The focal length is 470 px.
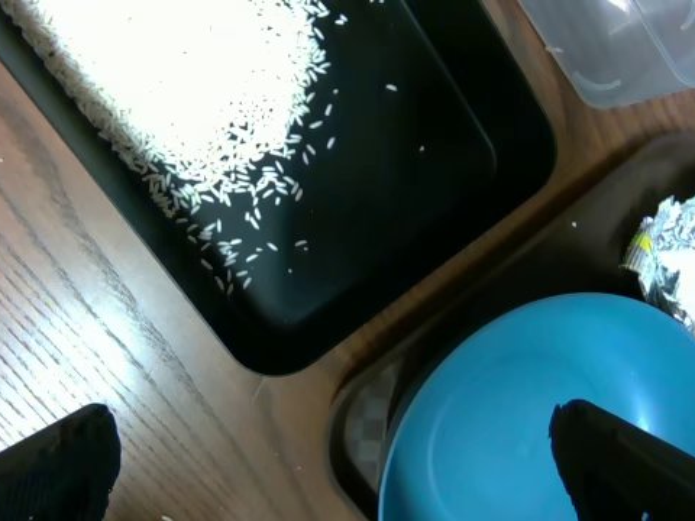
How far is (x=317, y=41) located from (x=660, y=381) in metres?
0.270

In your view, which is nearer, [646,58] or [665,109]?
[646,58]

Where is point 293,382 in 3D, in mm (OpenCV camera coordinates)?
(-30, 66, 254)

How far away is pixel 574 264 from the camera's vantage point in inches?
11.16

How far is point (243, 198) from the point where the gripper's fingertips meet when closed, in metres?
0.164

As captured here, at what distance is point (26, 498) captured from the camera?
0.072 meters

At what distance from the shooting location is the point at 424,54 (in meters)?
0.252

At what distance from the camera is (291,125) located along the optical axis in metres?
0.239

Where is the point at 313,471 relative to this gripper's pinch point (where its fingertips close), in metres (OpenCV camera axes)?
(-0.015, 0.084, 0.166)

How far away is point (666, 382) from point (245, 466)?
0.243m

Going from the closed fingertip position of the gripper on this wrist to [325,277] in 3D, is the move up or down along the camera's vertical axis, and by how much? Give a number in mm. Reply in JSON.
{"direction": "up", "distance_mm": 25}

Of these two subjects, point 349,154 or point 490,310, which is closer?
point 349,154

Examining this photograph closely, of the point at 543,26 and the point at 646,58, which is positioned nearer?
the point at 646,58

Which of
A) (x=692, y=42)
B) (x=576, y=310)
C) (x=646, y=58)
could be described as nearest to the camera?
(x=692, y=42)

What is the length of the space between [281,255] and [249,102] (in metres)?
0.079

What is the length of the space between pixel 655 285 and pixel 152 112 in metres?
0.288

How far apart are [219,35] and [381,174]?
0.106 meters

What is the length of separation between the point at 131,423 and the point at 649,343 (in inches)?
11.14

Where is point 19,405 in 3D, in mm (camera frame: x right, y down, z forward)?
(-163, 72, 226)

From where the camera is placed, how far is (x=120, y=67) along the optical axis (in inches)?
8.61

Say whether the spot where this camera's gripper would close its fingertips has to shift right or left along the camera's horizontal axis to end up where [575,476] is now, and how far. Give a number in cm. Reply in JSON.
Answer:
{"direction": "right", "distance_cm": 4.7}

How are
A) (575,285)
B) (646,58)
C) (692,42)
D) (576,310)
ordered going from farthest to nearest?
(575,285) → (576,310) → (646,58) → (692,42)

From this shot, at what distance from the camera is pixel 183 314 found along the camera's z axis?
0.783ft

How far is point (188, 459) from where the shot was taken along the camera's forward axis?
0.246m

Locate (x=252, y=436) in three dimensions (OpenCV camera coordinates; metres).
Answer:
(-0.052, 0.095, 0.252)

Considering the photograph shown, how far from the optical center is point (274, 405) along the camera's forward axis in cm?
25.3

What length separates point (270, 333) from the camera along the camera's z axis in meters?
0.247
